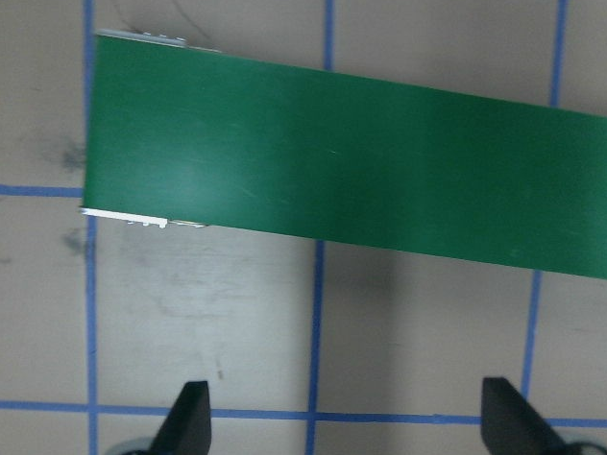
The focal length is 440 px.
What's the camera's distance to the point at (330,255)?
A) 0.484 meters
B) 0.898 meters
A)
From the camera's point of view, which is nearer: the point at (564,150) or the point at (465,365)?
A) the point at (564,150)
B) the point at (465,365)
A)
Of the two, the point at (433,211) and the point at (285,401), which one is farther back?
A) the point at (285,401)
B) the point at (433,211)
A)
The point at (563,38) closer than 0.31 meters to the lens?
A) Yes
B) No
B)
